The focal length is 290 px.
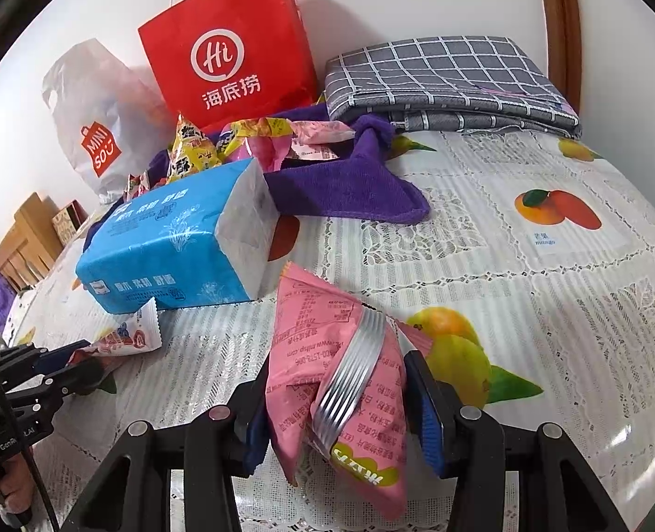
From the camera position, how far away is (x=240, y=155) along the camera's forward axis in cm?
24.0

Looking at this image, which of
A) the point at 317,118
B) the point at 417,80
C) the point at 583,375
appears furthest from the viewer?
the point at 317,118

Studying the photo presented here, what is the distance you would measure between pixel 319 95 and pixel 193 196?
305mm

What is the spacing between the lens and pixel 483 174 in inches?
8.54

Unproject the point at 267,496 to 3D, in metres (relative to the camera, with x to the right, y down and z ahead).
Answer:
(-0.027, 0.094, 0.088)

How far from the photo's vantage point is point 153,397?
0.437 feet

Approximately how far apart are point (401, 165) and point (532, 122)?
208 millimetres

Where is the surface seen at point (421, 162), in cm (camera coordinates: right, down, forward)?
(8.6, -9.8, 24.6)

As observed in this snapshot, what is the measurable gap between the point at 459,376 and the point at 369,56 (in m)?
0.464

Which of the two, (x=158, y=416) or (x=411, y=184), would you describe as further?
(x=411, y=184)

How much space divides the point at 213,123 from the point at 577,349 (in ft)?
1.635

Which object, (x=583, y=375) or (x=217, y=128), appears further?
(x=217, y=128)

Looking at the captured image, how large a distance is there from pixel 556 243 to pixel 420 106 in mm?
206

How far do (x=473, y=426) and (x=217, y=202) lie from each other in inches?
6.20

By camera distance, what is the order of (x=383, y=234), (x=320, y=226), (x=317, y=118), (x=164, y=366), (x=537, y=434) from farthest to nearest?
(x=317, y=118)
(x=320, y=226)
(x=383, y=234)
(x=164, y=366)
(x=537, y=434)

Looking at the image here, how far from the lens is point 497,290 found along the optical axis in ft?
0.441

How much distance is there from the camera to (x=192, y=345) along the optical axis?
0.156 meters

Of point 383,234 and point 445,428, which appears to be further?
point 383,234

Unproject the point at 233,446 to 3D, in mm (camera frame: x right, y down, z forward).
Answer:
(-27, 48, 64)

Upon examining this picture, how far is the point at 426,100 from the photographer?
259mm

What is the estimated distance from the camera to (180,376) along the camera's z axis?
141 millimetres

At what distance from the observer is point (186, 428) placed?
6.5 cm

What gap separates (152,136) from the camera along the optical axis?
38.7 centimetres
